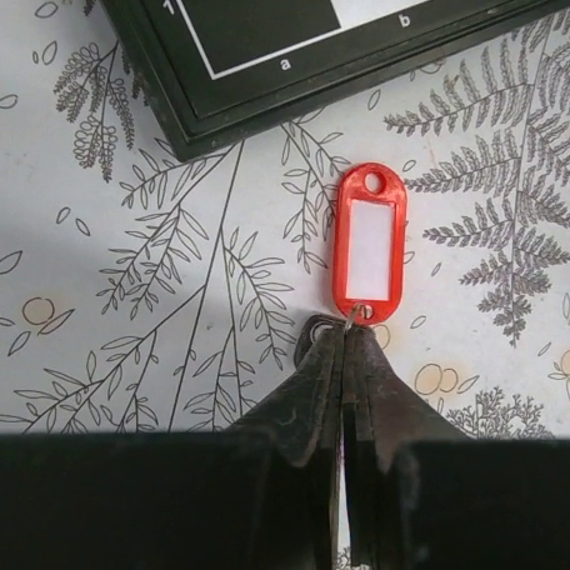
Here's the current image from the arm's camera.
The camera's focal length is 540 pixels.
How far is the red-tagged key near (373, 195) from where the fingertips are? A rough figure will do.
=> roughly 4 cm
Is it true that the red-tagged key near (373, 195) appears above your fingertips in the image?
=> yes
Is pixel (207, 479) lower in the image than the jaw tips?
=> yes
